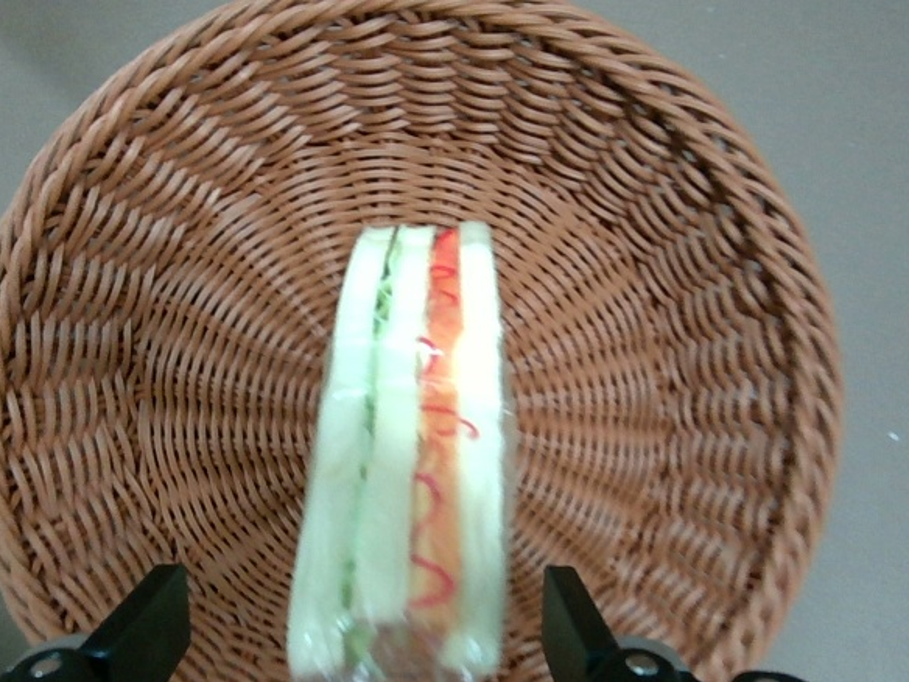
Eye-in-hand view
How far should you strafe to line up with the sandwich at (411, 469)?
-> Right: 1.1 centimeters
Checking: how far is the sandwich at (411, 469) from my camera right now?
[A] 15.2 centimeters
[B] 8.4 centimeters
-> [A] 15.2 centimeters
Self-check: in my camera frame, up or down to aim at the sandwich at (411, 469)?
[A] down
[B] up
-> [B] up
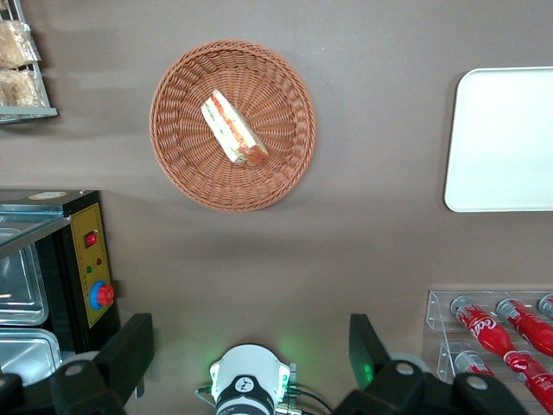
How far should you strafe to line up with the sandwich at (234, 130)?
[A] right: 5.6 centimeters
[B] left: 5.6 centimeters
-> [B] left: 5.6 centimeters
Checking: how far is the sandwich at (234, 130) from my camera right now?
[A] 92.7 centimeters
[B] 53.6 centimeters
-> [B] 53.6 centimeters
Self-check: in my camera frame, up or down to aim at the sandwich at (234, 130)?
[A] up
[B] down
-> [A] up
